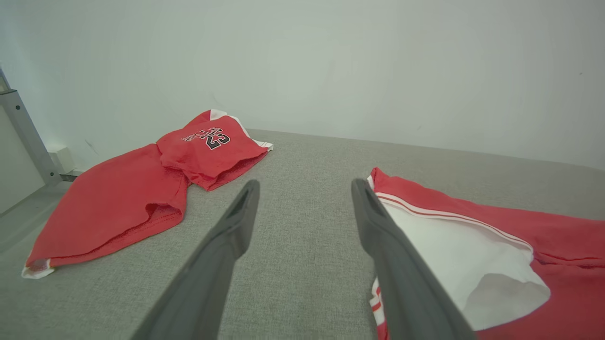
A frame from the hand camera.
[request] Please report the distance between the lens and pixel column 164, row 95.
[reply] roughly 66.8 cm
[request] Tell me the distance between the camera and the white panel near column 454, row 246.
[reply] roughly 21.7 cm
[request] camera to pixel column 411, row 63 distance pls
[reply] roughly 57.1 cm
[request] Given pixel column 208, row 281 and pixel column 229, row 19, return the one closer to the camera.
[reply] pixel column 208, row 281
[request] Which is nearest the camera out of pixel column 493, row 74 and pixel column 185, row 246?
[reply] pixel column 185, row 246
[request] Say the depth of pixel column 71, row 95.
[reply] roughly 69.3 cm
